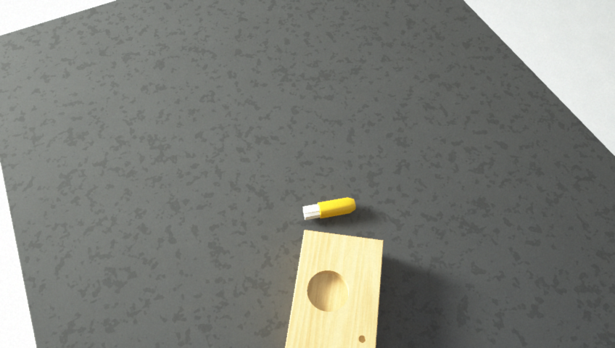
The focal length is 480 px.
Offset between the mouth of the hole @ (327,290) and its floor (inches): 0.3
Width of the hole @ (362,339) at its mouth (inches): 0.2
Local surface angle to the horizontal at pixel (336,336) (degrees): 0
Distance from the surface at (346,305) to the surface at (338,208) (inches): 4.0
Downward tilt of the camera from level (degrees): 59
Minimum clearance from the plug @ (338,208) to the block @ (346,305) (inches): 0.9
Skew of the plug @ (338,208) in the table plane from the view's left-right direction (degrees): 11
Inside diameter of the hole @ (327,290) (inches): 1.4
